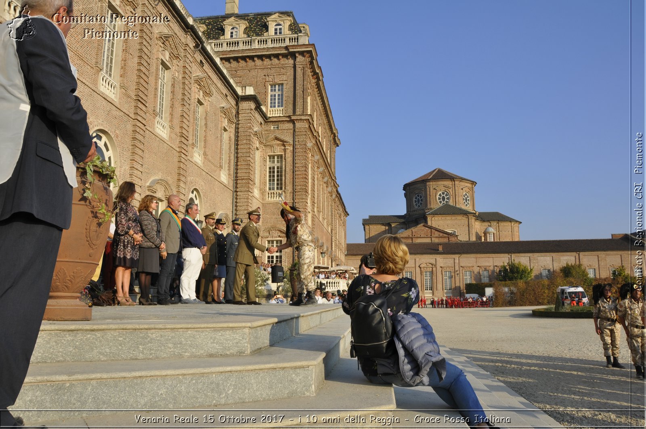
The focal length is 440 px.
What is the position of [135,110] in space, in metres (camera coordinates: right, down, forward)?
(-6.53, -3.61, 15.33)

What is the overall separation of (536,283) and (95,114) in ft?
151

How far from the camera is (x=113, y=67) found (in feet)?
47.9

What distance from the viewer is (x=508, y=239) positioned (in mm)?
79188

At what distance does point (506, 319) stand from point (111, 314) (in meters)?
23.1

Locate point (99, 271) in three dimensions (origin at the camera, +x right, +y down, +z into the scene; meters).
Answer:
(-3.31, 0.84, 6.51)

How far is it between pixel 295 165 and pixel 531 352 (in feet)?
73.3

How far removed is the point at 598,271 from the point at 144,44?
61264 millimetres

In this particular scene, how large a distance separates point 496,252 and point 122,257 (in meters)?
59.4

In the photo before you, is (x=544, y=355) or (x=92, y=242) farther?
(x=544, y=355)

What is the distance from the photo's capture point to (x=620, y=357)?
9.50 metres

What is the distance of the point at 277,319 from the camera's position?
3.89m

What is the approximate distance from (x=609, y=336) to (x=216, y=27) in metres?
33.9

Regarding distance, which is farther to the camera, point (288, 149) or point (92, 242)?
point (288, 149)

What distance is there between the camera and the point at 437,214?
2881 inches

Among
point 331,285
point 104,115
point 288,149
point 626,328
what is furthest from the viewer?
point 288,149

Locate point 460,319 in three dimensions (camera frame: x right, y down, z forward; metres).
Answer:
(7.44, 5.68, 23.81)

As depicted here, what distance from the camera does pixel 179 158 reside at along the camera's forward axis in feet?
61.8

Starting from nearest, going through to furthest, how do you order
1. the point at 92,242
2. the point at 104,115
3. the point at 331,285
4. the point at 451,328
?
the point at 92,242 < the point at 104,115 < the point at 451,328 < the point at 331,285

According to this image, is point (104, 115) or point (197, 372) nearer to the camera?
point (197, 372)

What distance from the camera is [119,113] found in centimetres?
1446

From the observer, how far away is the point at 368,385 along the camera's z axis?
3.24m

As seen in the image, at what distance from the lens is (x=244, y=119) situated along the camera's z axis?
26.9 metres
